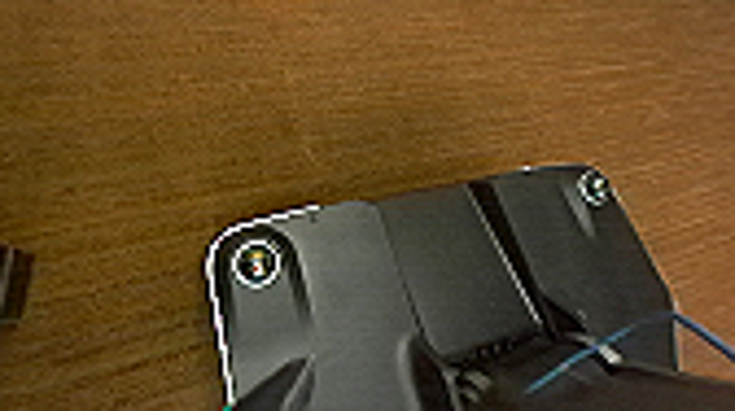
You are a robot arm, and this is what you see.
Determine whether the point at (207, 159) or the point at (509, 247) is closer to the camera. the point at (509, 247)
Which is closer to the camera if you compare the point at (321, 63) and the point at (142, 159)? the point at (142, 159)
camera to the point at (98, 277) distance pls 0.693 metres
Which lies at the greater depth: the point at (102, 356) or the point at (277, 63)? the point at (277, 63)
